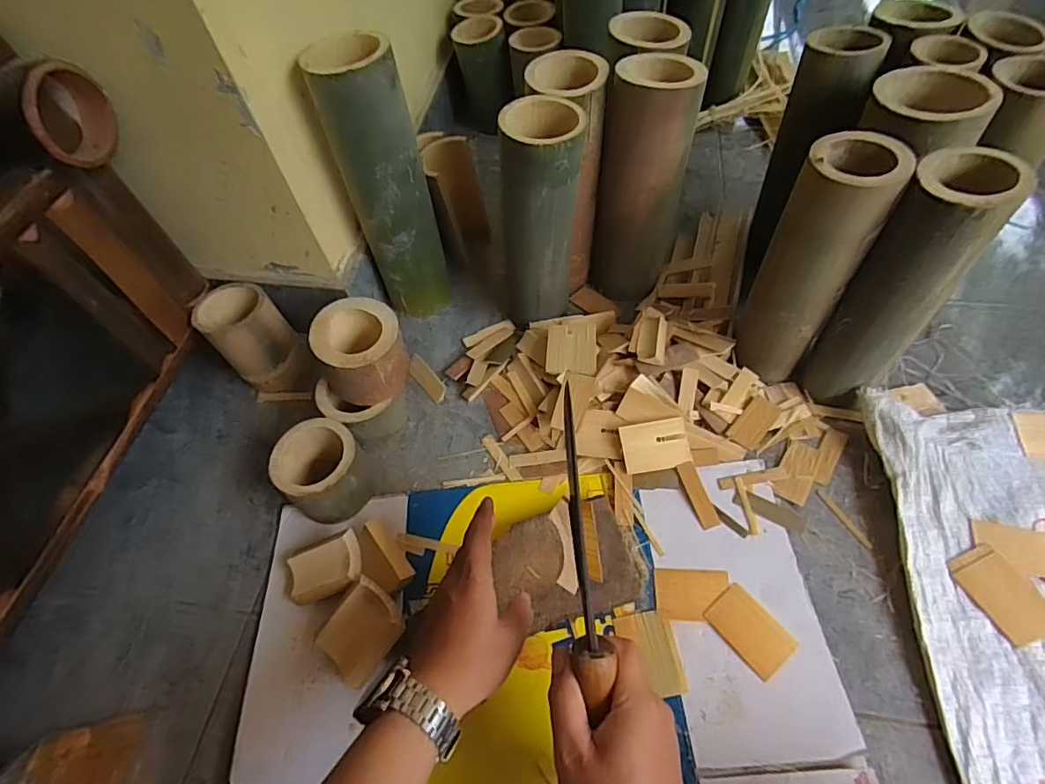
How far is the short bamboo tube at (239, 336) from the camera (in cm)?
67.3
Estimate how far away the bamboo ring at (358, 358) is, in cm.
57.9
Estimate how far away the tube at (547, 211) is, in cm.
61.2
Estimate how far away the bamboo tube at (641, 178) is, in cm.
63.6
